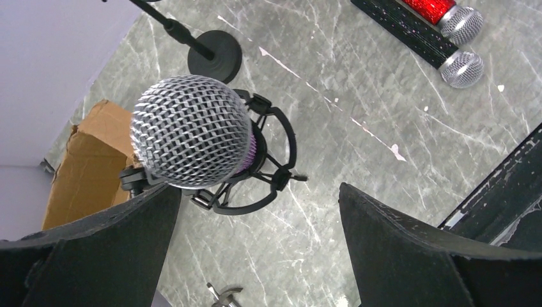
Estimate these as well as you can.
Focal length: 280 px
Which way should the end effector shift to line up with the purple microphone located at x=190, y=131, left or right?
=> left
